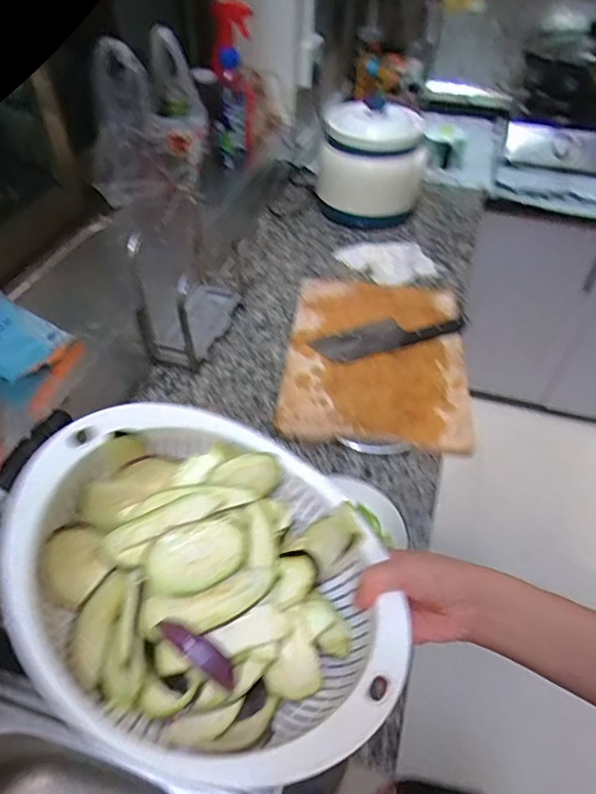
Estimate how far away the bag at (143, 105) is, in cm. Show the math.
Endpoints: (154, 25), (156, 194)
Physical size ≈ 29.1 cm
Size in the image = √((156 - 154)² + (194 - 25)²) = 169 px
Focal length ≈ 530 px
Depth = focal length × physical size / size in the image = 530 × 29.1 / 169 = 91.3 cm
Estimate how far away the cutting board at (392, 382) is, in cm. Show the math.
Endpoints: (277, 399), (470, 399)
Physical size ≈ 32.7 cm
Size in the image = 470 - 277 = 193 px
Depth = focal length × physical size / size in the image = 530 × 32.7 / 193 = 89.8 cm
